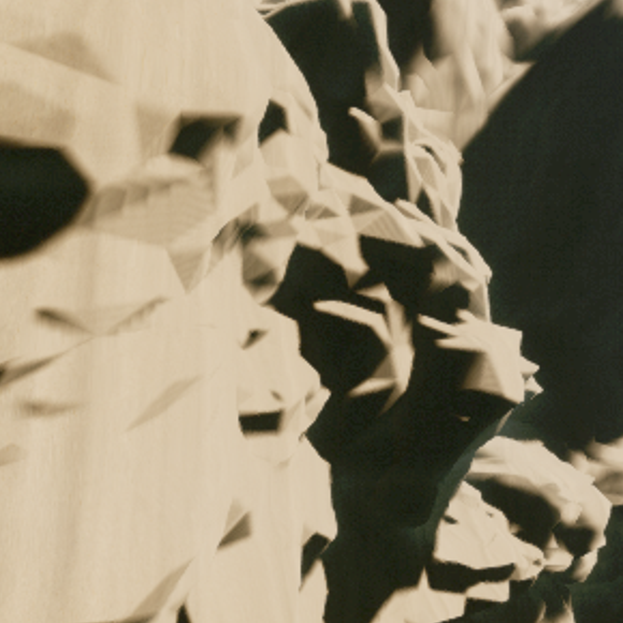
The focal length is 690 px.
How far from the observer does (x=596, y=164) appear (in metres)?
27.7

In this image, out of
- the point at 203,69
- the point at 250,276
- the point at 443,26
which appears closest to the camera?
the point at 203,69

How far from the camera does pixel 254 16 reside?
1152cm

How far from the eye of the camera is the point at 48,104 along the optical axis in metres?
5.49

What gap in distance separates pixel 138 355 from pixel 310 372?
203 inches

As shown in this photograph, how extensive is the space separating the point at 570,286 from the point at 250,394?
73.0 feet

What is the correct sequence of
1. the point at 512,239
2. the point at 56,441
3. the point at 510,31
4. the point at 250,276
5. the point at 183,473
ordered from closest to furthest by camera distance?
the point at 56,441, the point at 183,473, the point at 250,276, the point at 510,31, the point at 512,239

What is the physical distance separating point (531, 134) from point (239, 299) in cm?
1939

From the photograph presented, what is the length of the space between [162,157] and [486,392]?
351 inches

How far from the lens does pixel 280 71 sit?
11.7 m

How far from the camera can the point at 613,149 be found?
27909 mm

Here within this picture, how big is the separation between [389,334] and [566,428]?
18.1 m

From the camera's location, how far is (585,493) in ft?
79.5

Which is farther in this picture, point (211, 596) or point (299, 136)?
point (299, 136)

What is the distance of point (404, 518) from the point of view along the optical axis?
1591 centimetres

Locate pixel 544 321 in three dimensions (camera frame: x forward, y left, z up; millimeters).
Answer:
(30364, -10211, -227)

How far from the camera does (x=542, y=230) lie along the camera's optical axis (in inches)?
1107

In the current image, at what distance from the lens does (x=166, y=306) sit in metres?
8.45

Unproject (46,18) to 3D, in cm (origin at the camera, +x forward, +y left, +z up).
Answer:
(573, 234, 259)

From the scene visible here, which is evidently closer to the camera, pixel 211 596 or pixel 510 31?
pixel 211 596

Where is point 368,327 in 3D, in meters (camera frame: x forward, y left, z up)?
(13.19, -1.09, -0.21)

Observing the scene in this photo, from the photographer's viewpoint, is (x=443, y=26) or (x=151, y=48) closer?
(x=151, y=48)

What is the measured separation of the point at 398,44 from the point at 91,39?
679 inches
